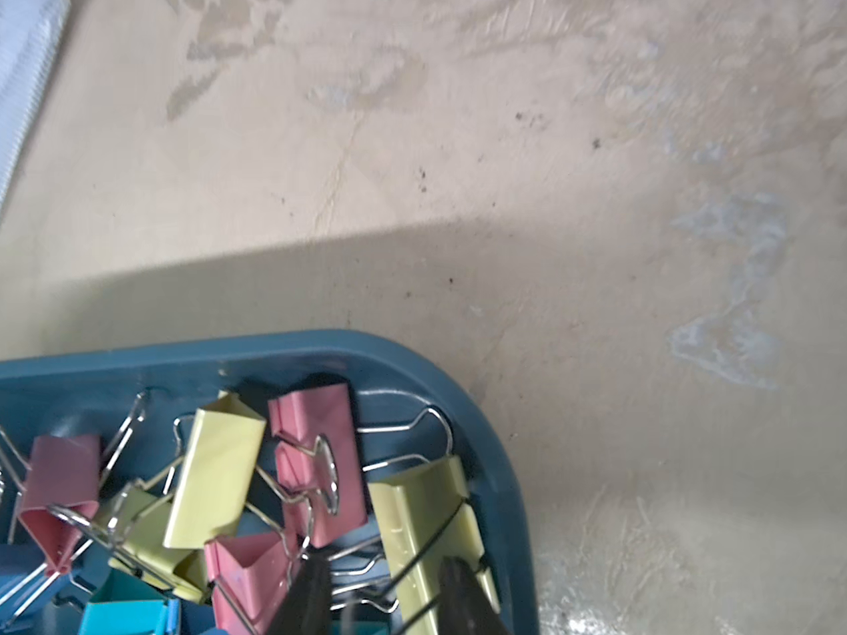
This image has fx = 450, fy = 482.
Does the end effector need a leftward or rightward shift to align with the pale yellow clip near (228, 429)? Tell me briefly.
Left, judging by the image.
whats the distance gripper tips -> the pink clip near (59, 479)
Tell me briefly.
About 16.7 centimeters.
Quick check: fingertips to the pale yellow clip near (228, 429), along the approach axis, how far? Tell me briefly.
7.5 centimeters ahead.
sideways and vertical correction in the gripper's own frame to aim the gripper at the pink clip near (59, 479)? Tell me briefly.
Move 13.8 centimeters left and 4.9 centimeters down.
